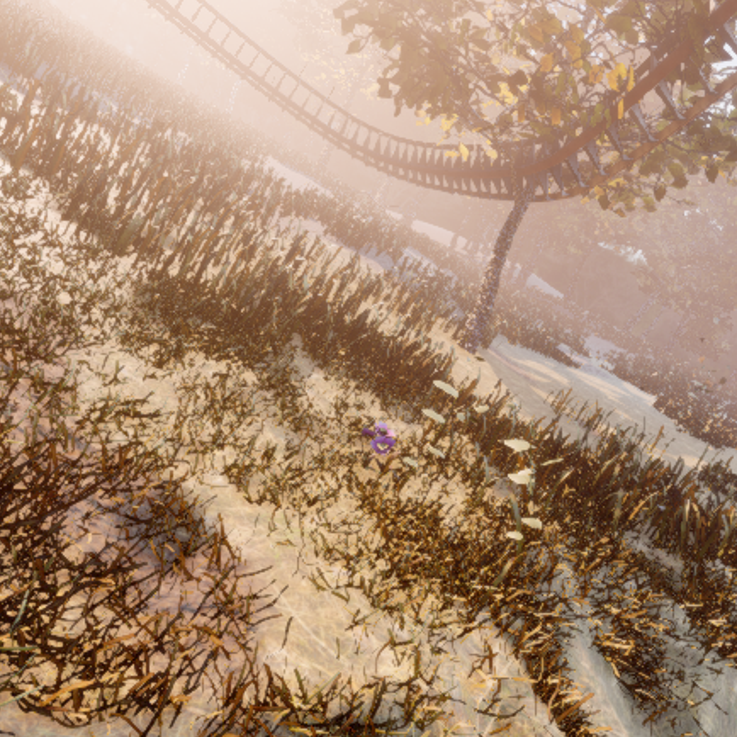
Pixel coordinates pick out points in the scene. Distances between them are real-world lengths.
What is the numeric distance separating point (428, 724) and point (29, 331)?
19.2 feet

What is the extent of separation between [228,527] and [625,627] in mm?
5476

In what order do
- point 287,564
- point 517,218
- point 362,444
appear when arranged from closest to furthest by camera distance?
point 287,564, point 362,444, point 517,218

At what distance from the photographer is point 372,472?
912 cm

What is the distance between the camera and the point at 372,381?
12.5 meters

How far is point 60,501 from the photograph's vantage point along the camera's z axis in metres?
4.91

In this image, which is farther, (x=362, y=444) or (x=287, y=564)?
(x=362, y=444)

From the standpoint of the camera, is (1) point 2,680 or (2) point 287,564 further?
(2) point 287,564

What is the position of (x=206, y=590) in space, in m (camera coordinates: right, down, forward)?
(-1.47, 2.01, 5.05)

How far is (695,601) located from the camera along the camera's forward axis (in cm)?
835

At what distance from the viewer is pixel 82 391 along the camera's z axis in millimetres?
6392

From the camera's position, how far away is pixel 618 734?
6574 mm

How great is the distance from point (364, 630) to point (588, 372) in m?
30.4

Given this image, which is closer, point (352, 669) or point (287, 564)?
point (352, 669)

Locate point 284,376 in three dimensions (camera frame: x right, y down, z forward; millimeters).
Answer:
(-1569, 130, 10225)

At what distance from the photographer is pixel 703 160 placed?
19651 mm

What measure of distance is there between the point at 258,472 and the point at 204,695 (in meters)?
3.36

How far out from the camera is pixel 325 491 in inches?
306

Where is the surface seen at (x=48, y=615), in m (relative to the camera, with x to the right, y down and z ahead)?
(-2.32, 1.79, 4.06)

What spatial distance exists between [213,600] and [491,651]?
2.72m

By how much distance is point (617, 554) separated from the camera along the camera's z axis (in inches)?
345

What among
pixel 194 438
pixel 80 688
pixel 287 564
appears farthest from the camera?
pixel 194 438

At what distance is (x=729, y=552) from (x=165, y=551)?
35.9 ft
